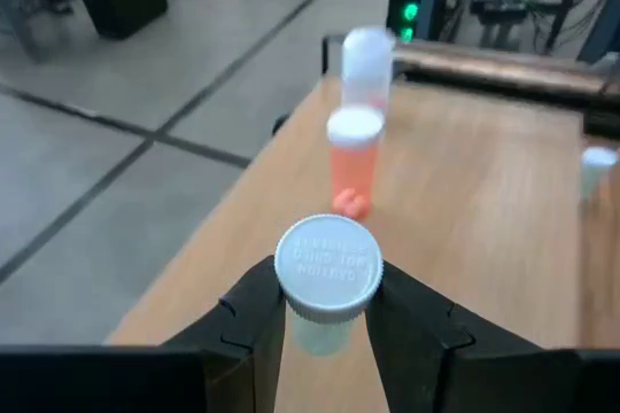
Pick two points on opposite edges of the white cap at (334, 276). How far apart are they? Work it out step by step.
True size ≈ 2.8 cm
Edges: (307, 217), (353, 317)
Size in pixels = √((353 − 307)² + (317 − 217)²) = 110 px
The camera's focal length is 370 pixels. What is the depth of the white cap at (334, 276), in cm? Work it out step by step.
Distance from the camera = focal length × true size / size in pixels = 370 × 2.8 / 110 = 9.4 cm
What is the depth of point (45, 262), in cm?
147.1
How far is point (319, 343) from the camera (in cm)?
11.9
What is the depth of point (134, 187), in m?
1.722
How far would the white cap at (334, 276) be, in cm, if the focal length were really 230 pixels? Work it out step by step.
Distance from the camera = focal length × true size / size in pixels = 230 × 2.8 / 110 = 5.9 cm
